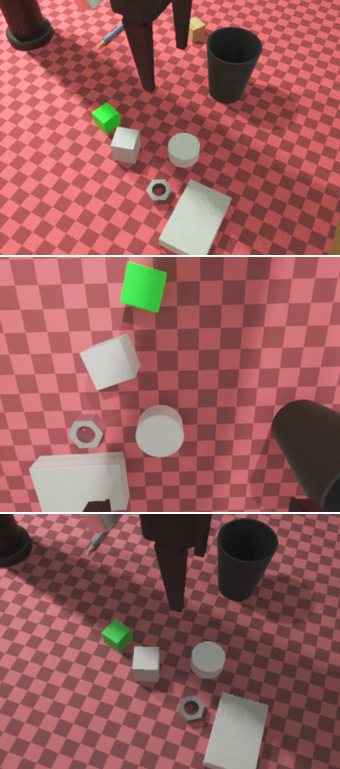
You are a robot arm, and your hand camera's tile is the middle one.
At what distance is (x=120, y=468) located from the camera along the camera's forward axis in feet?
0.83

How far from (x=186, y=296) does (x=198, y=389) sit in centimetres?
9.3

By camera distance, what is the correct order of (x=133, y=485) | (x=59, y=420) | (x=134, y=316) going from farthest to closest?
1. (x=133, y=485)
2. (x=59, y=420)
3. (x=134, y=316)

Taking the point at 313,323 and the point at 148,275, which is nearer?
the point at 148,275

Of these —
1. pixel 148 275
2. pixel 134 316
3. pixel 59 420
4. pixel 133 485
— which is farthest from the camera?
pixel 133 485

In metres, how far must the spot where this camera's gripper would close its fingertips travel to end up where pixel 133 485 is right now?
0.21

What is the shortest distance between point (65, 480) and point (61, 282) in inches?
8.00

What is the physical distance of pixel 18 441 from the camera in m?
0.26

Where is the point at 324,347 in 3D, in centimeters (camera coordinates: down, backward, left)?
(-3.7, -23.1, -15.5)

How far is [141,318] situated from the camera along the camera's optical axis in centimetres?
22.0

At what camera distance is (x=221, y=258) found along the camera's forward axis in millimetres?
204

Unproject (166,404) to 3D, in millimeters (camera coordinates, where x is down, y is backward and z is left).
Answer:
(22, -250, 4)

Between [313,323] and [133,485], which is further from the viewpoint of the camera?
[133,485]

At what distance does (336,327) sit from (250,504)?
0.23 metres

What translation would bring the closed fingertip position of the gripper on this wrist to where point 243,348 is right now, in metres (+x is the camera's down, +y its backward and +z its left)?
(-0.090, -0.131, -0.062)

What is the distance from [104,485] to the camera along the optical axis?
255 mm

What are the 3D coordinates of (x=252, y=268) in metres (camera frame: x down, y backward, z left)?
(-0.105, -0.207, -0.074)

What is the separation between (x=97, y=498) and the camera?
26.1 centimetres

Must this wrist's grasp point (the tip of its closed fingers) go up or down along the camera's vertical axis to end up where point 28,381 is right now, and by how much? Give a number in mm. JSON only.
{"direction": "up", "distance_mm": 58}

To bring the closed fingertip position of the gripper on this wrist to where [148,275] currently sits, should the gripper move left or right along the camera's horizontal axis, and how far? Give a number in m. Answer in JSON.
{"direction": "left", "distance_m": 0.029}

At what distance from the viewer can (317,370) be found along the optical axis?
23.9 cm

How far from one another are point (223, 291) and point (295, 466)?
16.7 cm

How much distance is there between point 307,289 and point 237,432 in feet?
0.52

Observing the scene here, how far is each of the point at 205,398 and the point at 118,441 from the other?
0.11 metres

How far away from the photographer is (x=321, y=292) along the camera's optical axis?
0.21 metres

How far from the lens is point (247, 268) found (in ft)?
0.68

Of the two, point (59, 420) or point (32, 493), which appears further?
point (32, 493)
